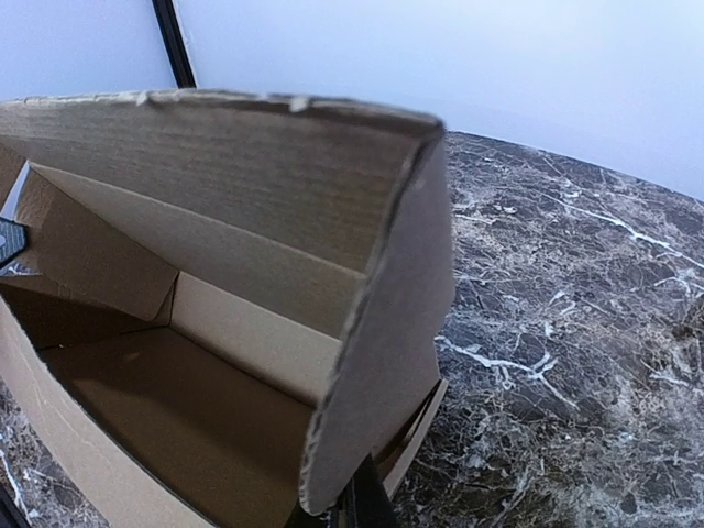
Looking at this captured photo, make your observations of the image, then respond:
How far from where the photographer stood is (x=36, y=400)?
0.138 meters

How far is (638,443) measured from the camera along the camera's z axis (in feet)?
0.696

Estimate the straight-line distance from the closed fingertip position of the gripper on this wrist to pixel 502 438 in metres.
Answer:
0.204

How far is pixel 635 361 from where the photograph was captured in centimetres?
26.0

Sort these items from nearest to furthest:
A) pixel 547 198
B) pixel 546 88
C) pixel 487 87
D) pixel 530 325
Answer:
pixel 530 325 → pixel 547 198 → pixel 546 88 → pixel 487 87

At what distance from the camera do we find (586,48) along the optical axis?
15.14 inches

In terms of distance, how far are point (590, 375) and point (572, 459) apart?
0.077 meters

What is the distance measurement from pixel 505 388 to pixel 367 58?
20.69 inches

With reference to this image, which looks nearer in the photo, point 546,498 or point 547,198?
point 546,498

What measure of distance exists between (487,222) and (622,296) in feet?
0.555

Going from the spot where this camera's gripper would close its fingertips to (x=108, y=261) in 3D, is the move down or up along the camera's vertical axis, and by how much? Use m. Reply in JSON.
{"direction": "up", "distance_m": 0.055}

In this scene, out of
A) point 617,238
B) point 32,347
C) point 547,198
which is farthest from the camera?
point 547,198

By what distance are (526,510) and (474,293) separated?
0.644ft

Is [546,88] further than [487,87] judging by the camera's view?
No

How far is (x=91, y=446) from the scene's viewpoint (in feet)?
0.369

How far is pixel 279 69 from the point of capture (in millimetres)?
634

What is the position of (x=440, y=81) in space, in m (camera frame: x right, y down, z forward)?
(0.154, -0.285, 0.528)

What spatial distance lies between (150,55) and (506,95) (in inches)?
27.22

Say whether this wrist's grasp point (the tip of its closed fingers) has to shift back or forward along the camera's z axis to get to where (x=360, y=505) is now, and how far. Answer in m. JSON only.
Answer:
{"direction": "back", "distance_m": 0.030}

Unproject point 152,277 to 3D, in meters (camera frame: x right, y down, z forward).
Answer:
(-0.148, 0.010, 0.270)

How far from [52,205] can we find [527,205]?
1.525ft

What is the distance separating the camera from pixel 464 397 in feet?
0.881

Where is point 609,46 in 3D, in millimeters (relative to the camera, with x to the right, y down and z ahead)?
(366, -298, 364)

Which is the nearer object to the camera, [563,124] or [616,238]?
[616,238]

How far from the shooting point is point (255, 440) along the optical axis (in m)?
0.209

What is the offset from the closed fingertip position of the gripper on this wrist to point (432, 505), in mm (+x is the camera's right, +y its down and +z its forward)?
(62, 112, 122)

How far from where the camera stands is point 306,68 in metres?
0.611
